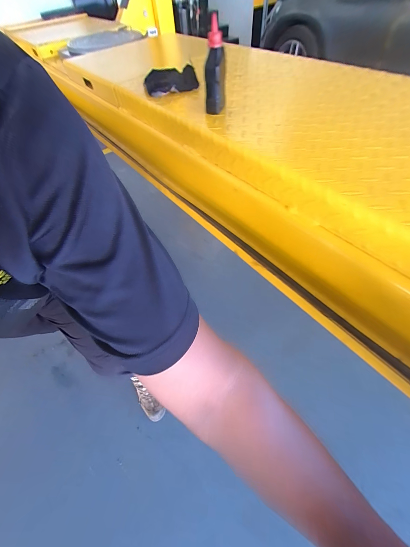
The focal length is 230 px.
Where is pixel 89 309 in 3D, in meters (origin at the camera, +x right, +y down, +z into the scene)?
(-0.085, 0.027, 0.172)

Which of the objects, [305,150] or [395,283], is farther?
[305,150]

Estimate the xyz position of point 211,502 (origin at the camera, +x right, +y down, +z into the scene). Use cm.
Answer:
(2.7, 90.1, 92.0)

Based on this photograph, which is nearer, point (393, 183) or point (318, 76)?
point (393, 183)

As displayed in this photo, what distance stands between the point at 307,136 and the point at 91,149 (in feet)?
1.366

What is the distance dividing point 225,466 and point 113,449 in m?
0.511

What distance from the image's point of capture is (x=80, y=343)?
2.101 feet

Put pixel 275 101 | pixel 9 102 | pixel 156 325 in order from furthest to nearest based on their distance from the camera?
pixel 275 101 > pixel 156 325 > pixel 9 102

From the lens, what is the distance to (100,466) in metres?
1.023

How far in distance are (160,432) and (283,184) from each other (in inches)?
45.23

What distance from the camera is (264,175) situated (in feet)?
1.344

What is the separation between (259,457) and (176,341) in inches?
5.00

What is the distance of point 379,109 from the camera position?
479 millimetres

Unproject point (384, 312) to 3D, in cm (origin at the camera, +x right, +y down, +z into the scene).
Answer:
(27.1, 5.9, 35.3)

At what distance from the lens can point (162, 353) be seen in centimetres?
17.9

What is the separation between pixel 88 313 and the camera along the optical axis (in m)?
0.174

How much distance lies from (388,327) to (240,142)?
0.401m

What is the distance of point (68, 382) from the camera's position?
1251 millimetres

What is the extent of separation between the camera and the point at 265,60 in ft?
2.464

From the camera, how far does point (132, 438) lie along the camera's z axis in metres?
1.063

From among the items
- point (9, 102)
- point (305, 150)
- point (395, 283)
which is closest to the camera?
point (9, 102)

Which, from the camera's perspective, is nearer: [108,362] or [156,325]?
[156,325]

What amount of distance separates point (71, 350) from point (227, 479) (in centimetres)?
99.9
